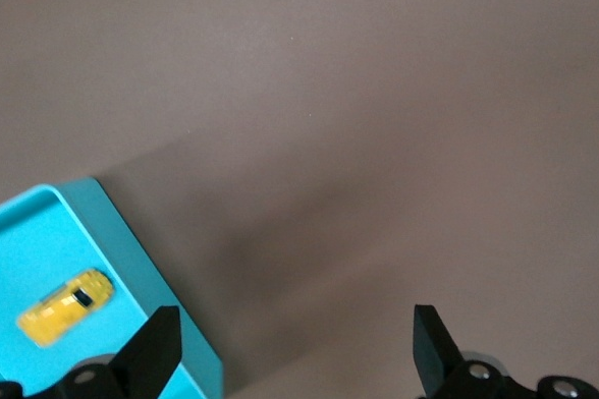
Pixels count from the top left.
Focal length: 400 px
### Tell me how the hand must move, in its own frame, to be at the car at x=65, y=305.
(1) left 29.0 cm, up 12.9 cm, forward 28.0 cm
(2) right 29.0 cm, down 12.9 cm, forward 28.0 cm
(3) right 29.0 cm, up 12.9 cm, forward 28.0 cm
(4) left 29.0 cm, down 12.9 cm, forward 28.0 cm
(4) left 29.0 cm, down 12.9 cm, forward 28.0 cm

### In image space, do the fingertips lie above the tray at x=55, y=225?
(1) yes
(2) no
(2) no

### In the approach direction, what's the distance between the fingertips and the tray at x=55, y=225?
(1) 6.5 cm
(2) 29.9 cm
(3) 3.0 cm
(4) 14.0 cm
(2) 29.9 cm

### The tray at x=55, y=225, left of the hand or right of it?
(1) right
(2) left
(2) left

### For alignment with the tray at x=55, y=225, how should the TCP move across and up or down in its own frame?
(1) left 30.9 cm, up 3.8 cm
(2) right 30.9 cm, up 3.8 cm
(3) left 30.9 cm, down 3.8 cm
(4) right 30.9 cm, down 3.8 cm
(3) left 30.9 cm, down 3.8 cm

